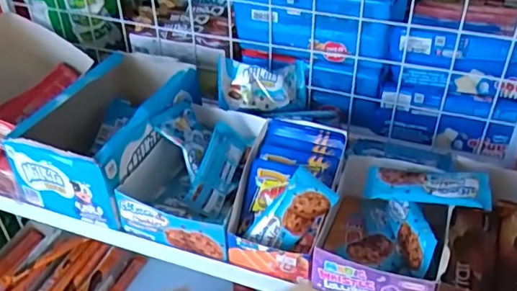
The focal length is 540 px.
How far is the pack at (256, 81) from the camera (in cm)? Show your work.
Edge pixels: (217, 84), (306, 87)
True size ≈ 12.3 cm
Size in the image = √((306 - 217)² + (87 - 84)²) = 89 px
Distance from the camera = focal length · true size / size in the image = 540 · 12.3 / 89 = 74.6 cm
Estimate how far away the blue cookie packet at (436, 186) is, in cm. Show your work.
Edge pixels: (366, 179), (491, 192)
True size ≈ 13.7 cm
Size in the image = √((491 - 366)² + (192 - 179)²) = 126 px
Distance from the camera = focal length · true size / size in the image = 540 · 13.7 / 126 = 58.7 cm
